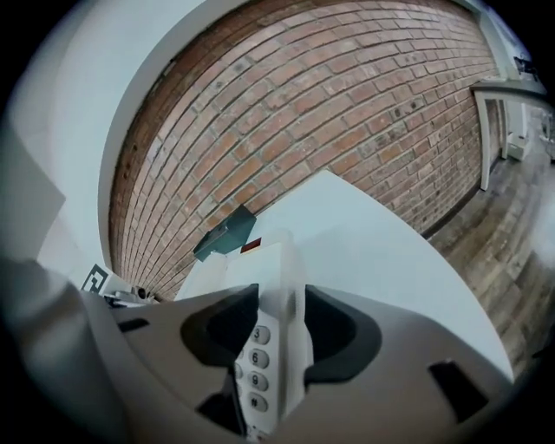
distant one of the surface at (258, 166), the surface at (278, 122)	surface at (258, 166)
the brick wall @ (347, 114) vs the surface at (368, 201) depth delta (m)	0.138
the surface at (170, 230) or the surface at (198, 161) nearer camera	surface at (198, 161)
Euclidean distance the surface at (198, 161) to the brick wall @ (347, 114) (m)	0.550
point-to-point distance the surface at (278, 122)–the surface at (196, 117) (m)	0.291
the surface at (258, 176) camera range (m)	0.450
